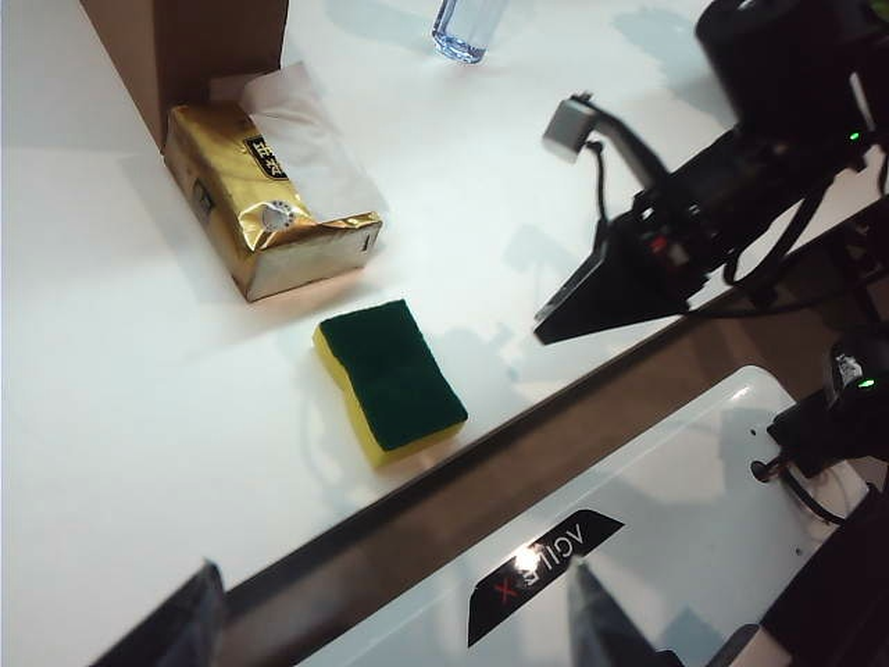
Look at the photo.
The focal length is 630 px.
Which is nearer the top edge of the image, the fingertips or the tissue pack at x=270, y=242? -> The tissue pack at x=270, y=242.
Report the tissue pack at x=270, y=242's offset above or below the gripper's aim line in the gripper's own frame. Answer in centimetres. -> Down 6.8 centimetres.
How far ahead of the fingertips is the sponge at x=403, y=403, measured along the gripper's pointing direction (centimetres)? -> 28.0 centimetres.
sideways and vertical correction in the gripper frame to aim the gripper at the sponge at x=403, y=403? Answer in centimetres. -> Left 2.9 centimetres and down 16.4 centimetres.
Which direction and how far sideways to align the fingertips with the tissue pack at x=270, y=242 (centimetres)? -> Left 11.6 centimetres.
